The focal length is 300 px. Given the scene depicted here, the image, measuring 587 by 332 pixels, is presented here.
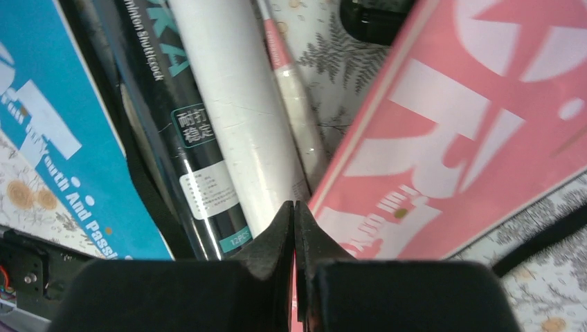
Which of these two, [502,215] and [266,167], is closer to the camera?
[266,167]

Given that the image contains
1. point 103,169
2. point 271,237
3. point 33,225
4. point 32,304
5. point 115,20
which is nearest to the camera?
point 271,237

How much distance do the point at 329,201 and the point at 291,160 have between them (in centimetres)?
4.9

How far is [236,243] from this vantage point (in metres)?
0.284

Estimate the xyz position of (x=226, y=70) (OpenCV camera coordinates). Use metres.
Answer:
(-0.055, -0.078, 0.237)

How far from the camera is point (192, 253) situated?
30.8cm

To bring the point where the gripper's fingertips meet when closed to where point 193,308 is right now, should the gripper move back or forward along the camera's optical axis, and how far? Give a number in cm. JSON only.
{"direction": "back", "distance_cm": 11.9}

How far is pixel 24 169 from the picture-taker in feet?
1.237

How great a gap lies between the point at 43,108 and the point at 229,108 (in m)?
0.210

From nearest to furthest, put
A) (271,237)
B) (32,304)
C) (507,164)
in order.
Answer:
1. (271,237)
2. (507,164)
3. (32,304)

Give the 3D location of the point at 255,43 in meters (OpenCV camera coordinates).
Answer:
(-0.033, -0.103, 0.244)

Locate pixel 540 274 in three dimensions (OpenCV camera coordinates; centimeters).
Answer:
(24.5, 10.6, 29.7)

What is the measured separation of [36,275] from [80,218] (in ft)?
0.541

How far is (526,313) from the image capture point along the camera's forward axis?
0.310m

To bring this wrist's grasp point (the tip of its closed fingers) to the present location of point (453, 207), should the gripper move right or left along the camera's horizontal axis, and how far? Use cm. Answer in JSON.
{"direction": "right", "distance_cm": 14.9}

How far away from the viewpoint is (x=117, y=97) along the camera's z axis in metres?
0.292

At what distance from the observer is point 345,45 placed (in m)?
0.274

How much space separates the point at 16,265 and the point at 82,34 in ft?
1.134

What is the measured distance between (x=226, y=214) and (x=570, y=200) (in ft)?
1.048

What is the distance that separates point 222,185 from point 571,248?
0.339 metres

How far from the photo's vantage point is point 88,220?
33.1 cm

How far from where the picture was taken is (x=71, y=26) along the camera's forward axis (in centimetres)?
28.0

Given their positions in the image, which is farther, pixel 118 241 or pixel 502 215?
pixel 118 241

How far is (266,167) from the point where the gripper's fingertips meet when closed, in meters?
0.109

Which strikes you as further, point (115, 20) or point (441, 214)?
point (441, 214)

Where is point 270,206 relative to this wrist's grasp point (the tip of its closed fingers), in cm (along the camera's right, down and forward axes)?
(-2.2, 1.4, 11.2)

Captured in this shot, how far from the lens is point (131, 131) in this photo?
0.949 feet
